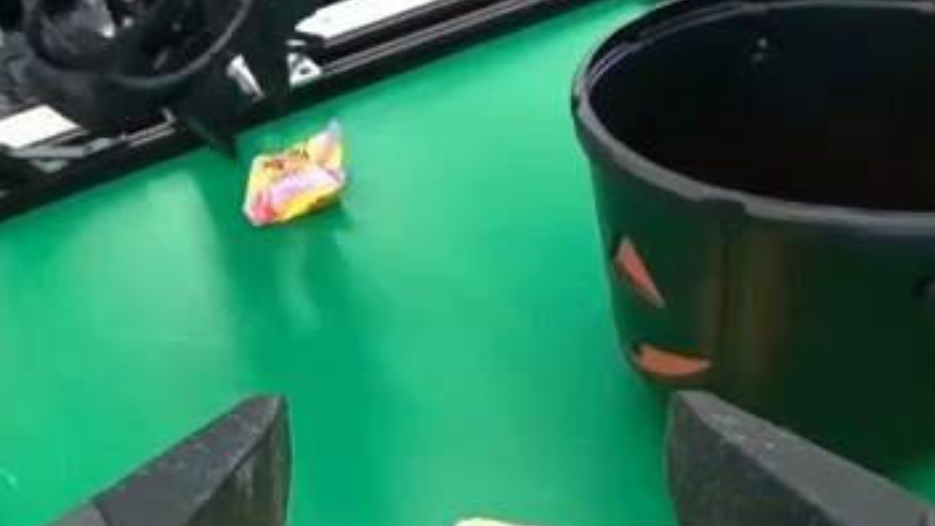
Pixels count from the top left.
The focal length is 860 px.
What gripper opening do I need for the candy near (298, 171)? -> 66 mm.
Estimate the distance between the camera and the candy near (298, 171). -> 540 mm.
